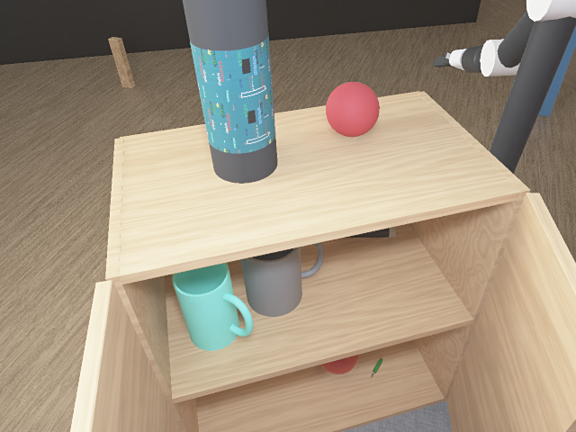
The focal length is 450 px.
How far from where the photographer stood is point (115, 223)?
0.470m

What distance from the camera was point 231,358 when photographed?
1.975 ft

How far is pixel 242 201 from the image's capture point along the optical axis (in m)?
0.489

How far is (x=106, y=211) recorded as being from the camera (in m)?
2.326

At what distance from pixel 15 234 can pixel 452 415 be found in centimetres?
217.1

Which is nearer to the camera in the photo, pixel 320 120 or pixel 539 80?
pixel 320 120

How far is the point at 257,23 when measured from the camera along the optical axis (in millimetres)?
413

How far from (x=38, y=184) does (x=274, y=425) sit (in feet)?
7.444

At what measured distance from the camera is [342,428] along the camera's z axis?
0.748m

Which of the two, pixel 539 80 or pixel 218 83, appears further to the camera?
pixel 539 80

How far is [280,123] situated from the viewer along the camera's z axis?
0.610m

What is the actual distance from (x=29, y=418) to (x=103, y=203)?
112.1 cm

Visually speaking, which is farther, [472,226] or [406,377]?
[406,377]

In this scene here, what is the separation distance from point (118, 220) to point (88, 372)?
17.2 cm

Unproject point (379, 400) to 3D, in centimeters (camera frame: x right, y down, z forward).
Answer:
(15.8, 31.9, 78.0)

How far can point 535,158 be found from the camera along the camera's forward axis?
8.230 feet

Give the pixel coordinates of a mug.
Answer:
(277, 280)

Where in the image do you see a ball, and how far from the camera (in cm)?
(352,109), 53.0 cm

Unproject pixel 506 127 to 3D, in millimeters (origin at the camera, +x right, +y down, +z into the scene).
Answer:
(394, -160, 806)
